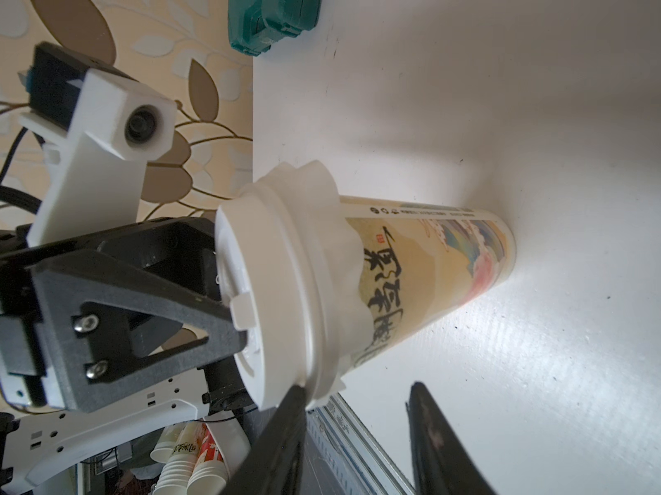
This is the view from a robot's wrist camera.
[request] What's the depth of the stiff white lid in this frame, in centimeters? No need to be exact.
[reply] 8
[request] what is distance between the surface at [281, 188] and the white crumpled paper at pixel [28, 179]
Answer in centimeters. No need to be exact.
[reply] Not in frame
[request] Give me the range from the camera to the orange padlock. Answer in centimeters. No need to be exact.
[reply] Not visible
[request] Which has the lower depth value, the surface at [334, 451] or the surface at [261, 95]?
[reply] surface at [334, 451]
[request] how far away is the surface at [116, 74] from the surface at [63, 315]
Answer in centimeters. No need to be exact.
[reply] 11
